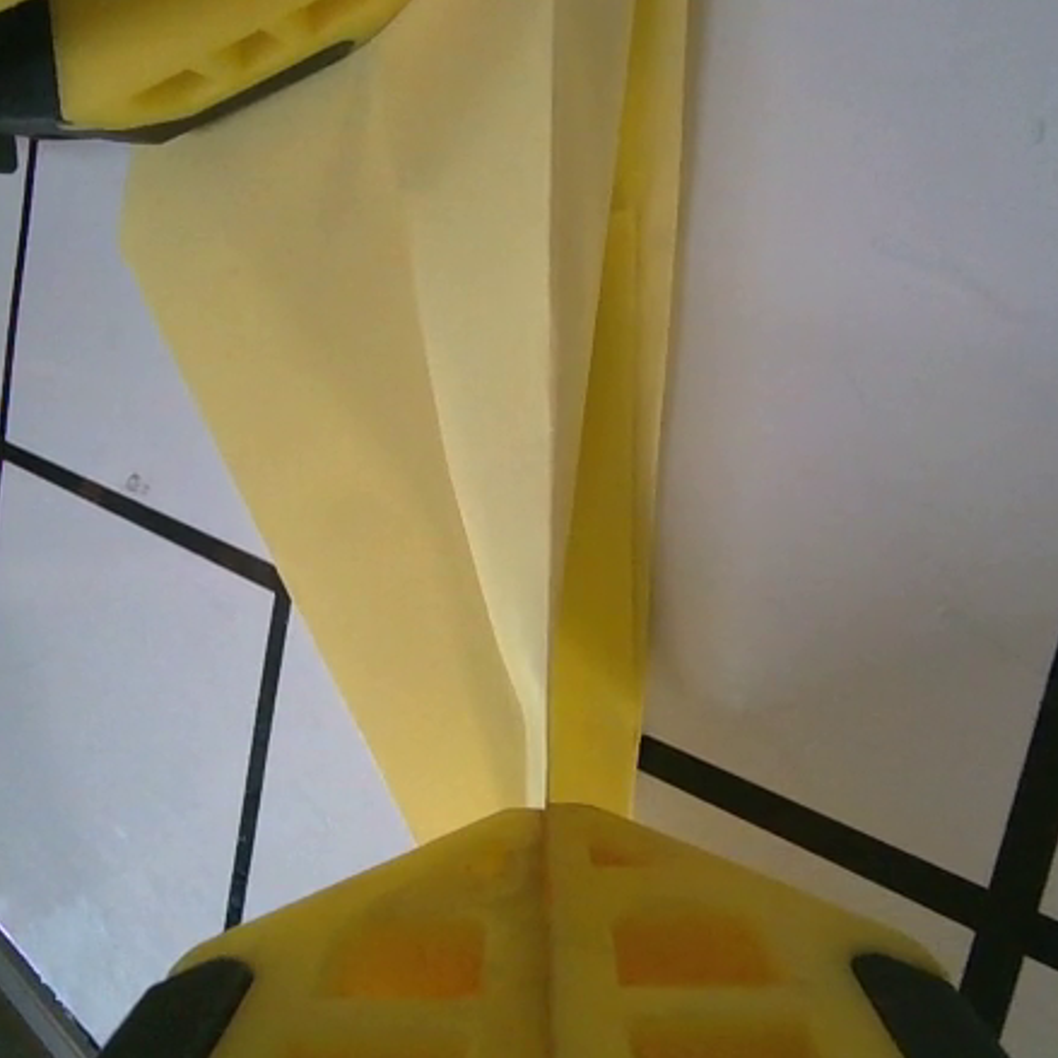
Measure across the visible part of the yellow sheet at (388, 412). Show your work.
Physical size ≈ 9.6 cm
Endpoints: (371, 748), (409, 6)
Size in pixels = sqrt((409 - 371)^2 + (748 - 6)^2) = 743 px
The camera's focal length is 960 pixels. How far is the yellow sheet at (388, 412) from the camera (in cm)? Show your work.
Distance = focal length * physical size / size in pixels = 960 * 9.6 / 743 = 12.4 cm
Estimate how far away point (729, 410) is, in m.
0.096
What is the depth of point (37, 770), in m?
0.190
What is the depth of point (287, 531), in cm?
14.0
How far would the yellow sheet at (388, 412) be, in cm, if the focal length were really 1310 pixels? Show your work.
Distance = focal length * physical size / size in pixels = 1310 * 9.6 / 743 = 16.9 cm
